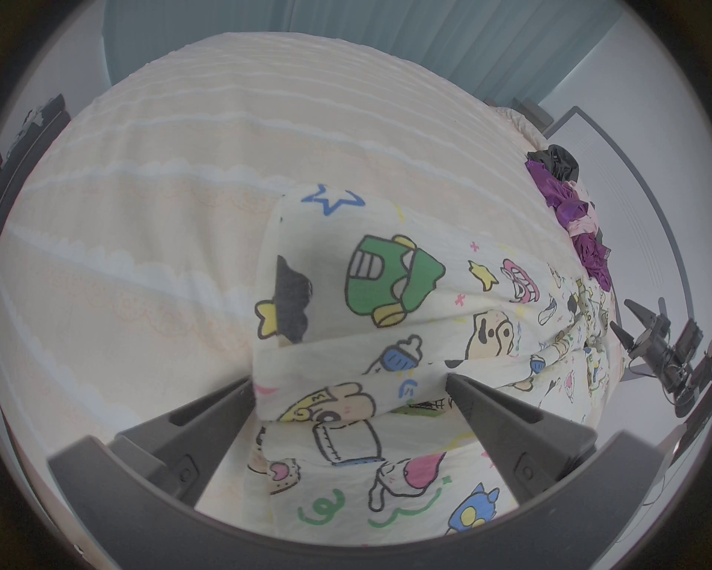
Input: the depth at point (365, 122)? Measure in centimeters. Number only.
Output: 16.3
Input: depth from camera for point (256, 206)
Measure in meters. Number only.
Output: 0.098
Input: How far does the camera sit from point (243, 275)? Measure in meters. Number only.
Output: 0.085
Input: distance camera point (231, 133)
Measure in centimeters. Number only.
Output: 11.2
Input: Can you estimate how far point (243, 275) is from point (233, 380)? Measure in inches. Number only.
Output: 1.9
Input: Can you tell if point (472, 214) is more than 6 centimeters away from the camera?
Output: yes
